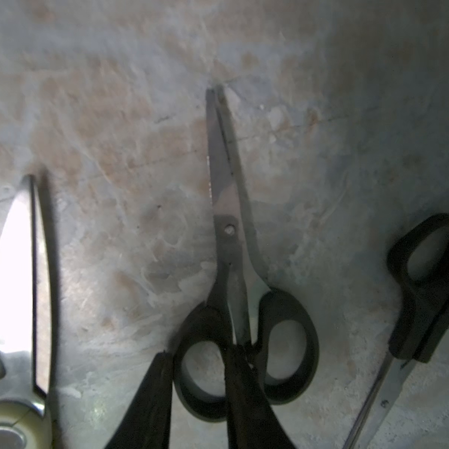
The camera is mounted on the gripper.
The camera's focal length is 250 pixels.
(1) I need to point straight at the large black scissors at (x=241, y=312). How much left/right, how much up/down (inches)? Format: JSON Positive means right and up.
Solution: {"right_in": 0.7, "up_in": 0.6}
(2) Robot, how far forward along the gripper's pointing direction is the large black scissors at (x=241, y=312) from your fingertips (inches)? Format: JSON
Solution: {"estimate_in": 0.4}
